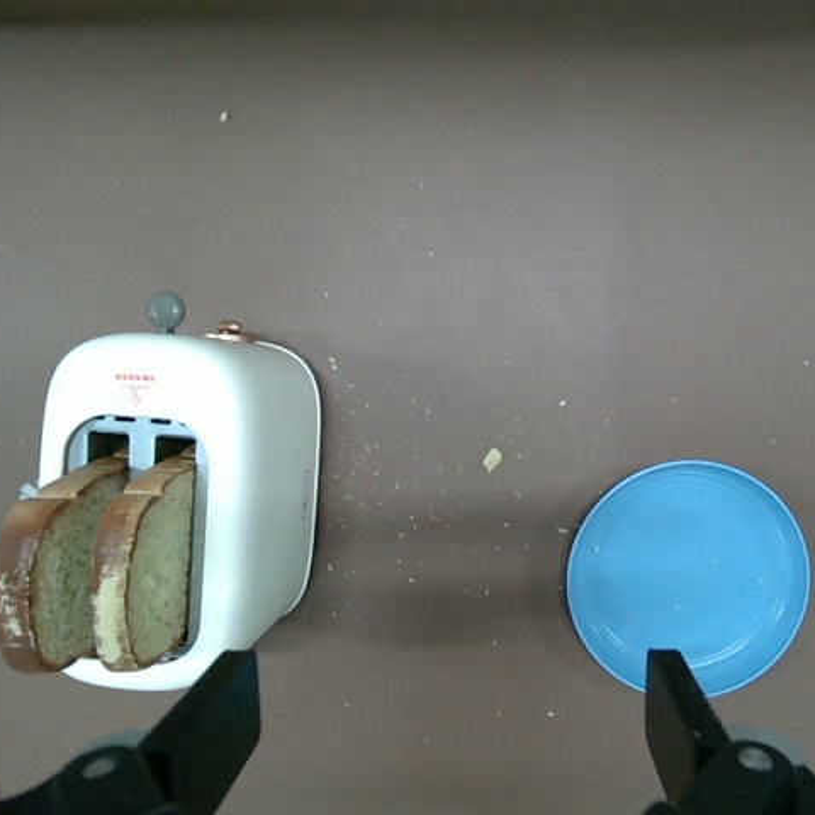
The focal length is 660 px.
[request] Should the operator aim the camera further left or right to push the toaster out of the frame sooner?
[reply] right
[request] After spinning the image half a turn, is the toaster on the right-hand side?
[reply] yes
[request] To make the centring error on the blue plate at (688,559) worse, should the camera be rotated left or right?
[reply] left
